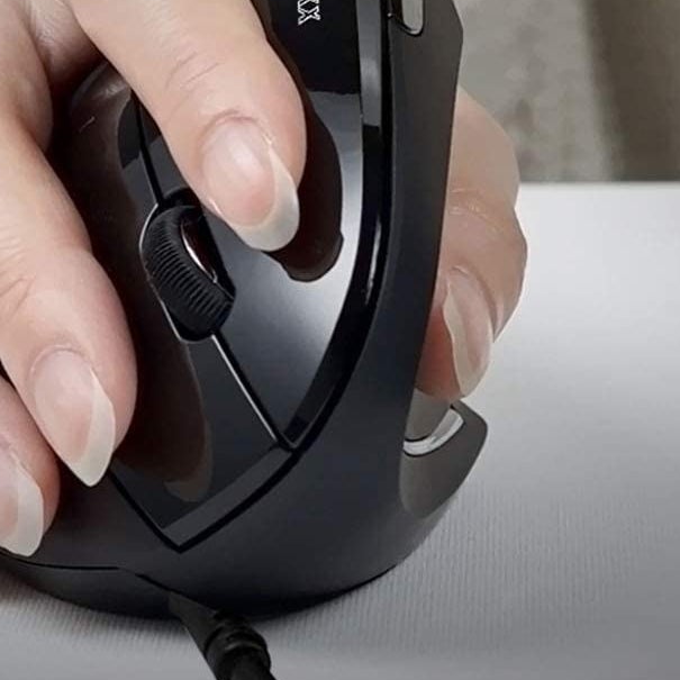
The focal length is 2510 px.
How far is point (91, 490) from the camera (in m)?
0.346
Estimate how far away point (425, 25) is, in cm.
34.6
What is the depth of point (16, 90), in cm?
37.7
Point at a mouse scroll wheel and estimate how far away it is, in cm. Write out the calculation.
Location: (184, 271)
Opposite edges: (164, 209), (207, 336)
Size in the image = sqrt((207 - 164)**2 + (336 - 209)**2) = 134 px
True size ~ 1.8 cm
Distance from the camera = focal length * true size / size in the image = 2510 * 1.8 / 134 = 33.7 cm
